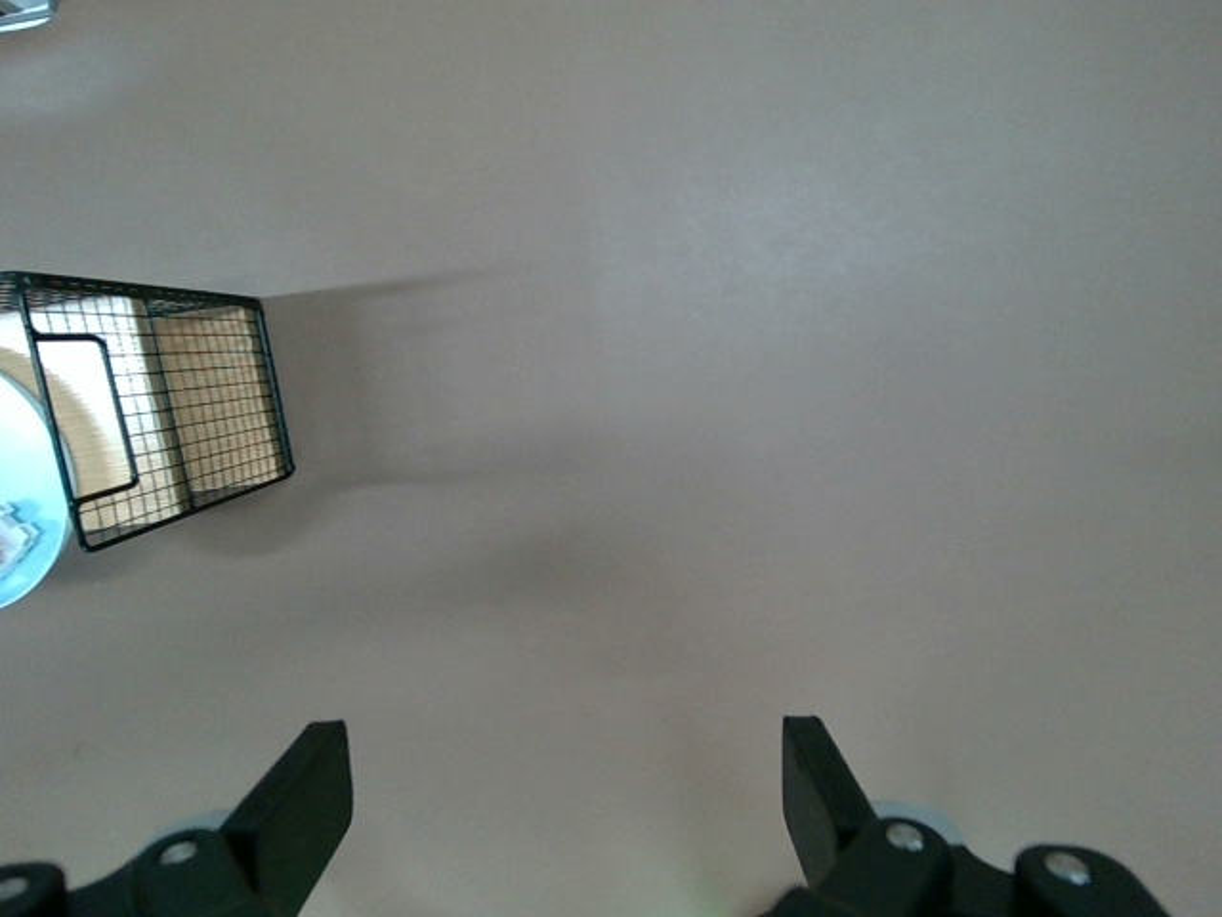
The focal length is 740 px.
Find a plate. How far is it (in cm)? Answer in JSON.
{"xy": [35, 526], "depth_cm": 50.0}
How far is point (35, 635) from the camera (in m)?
0.71
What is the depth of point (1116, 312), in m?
0.59
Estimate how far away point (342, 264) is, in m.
0.63
